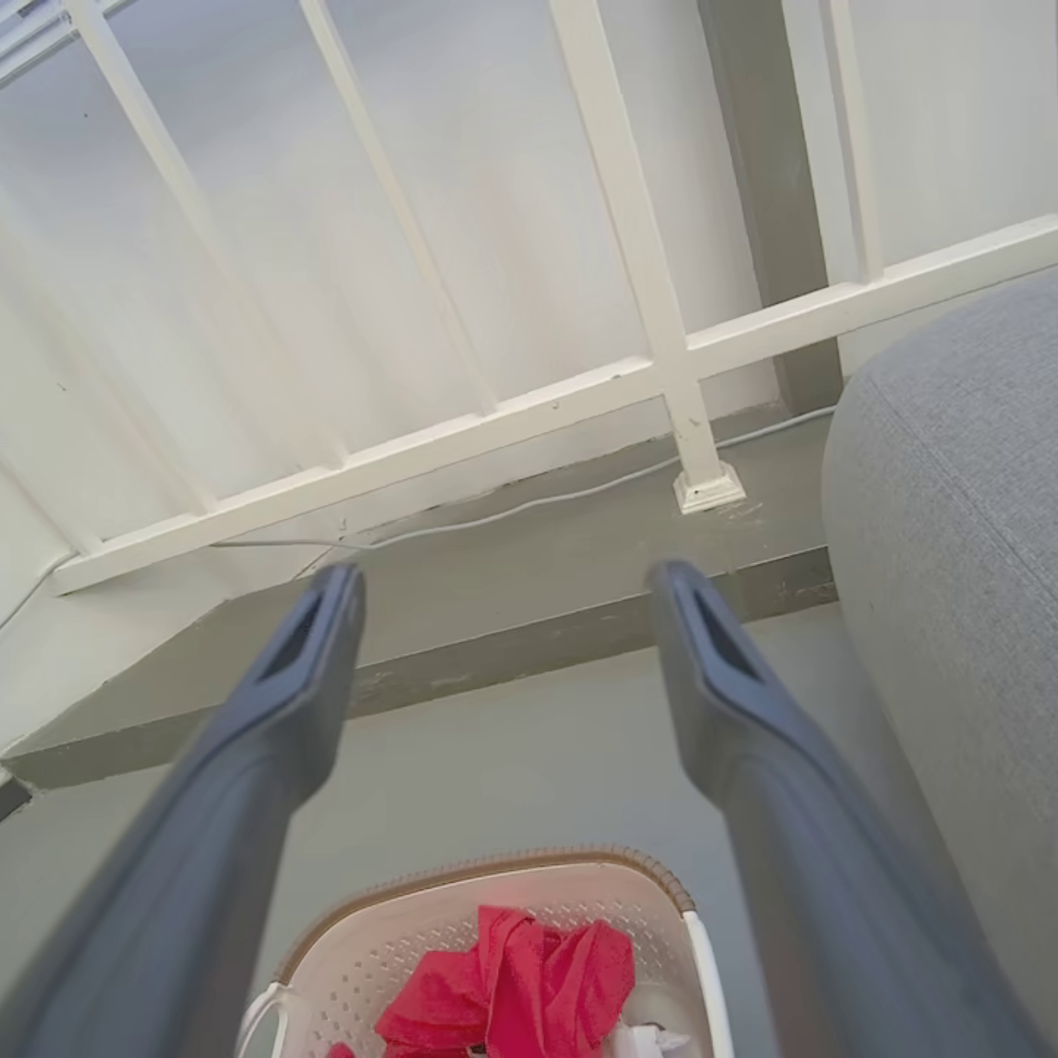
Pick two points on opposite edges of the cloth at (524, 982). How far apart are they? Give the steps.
Actual span ≈ 14.9 cm
Edges: (407, 982), (634, 982)
Apparent span = 634 - 407 = 227 px
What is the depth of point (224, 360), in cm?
106.8
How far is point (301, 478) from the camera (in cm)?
89.0
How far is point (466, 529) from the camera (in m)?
1.010
